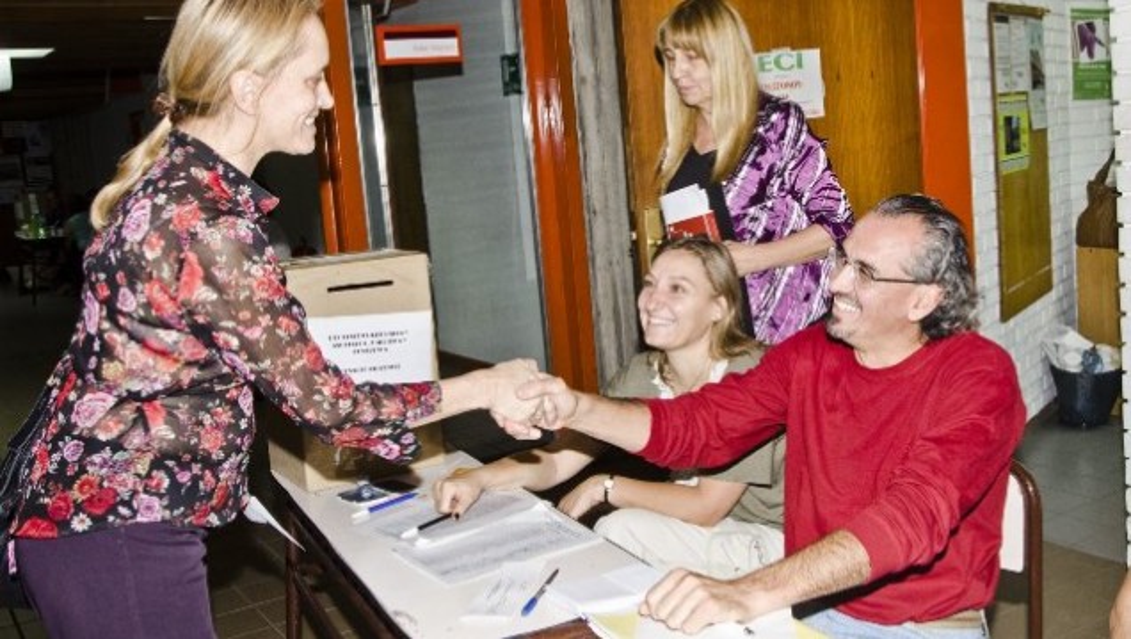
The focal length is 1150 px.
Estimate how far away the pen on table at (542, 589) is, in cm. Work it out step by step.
Endpoints: (558, 568), (522, 616)
Actual span ~ 9.5 cm
Span in pixels = sqrt((558 - 522)**2 + (616 - 568)**2) = 60 px
Depth = focal length * actual span / span in pixels = 1150 * 9.5 / 60 = 182.1 cm
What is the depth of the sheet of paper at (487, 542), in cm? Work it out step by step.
Endpoints: (396, 550), (600, 538)
Actual span ~ 37.4 cm
Span in pixels = sqrt((600 - 396)**2 + (550 - 538)**2) = 204 px
Depth = focal length * actual span / span in pixels = 1150 * 37.4 / 204 = 210.8 cm
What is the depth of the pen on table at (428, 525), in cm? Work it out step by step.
Endpoints: (400, 538), (454, 513)
Actual span ~ 11.7 cm
Span in pixels = sqrt((454 - 400)**2 + (538 - 513)**2) = 60 px
Depth = focal length * actual span / span in pixels = 1150 * 11.7 / 60 = 224.2 cm
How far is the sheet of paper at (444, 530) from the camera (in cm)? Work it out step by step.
Endpoints: (362, 522), (531, 508)
Actual span ~ 34.6 cm
Span in pixels = sqrt((531 - 362)**2 + (522 - 508)**2) = 170 px
Depth = focal length * actual span / span in pixels = 1150 * 34.6 / 170 = 234.1 cm
